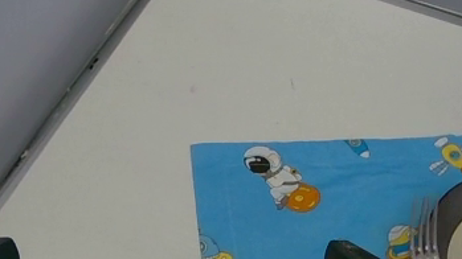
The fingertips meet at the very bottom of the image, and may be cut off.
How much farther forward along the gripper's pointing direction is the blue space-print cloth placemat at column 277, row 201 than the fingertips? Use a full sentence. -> The along-axis distance from the fingertips to the blue space-print cloth placemat at column 277, row 201 works out to 20.8 cm.
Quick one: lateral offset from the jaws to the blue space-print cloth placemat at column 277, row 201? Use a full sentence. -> For the fingers to line up with the blue space-print cloth placemat at column 277, row 201, the hand should shift 8.4 cm to the right.
